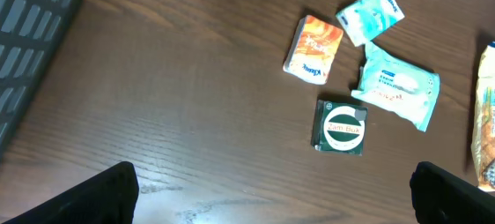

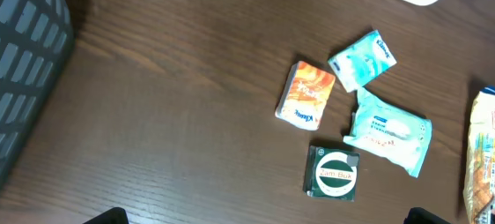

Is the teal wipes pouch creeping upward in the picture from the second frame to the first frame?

yes

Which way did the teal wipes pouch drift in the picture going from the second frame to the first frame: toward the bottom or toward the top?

toward the top

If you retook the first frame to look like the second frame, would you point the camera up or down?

up

